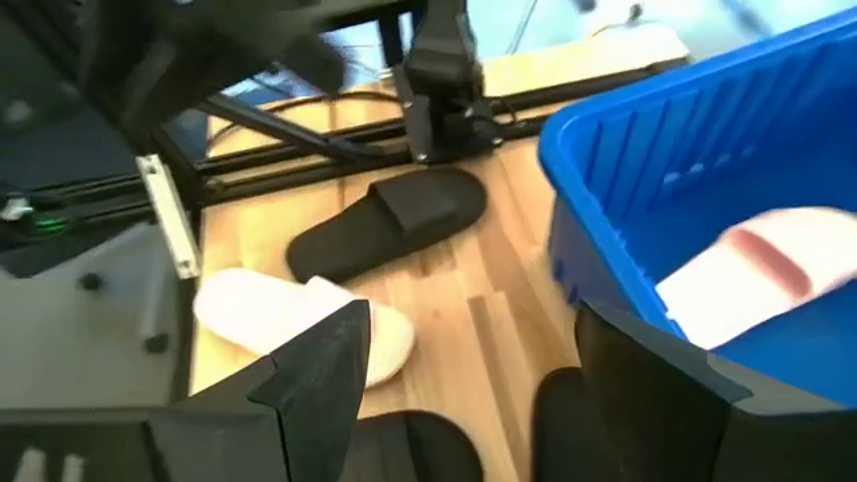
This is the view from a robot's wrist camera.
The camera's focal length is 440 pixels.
- Turn the picture a quarter turn counterclockwise: would the black slide at (418, 206) be below or above the pink slide at (781, 259)?
[A] below [B] above
- A
- To keep a tool well away from the pink slide at (781, 259), on which side of the black slide at (418, 206) should it wait, left or right in the image?
[A] left [B] right
- A
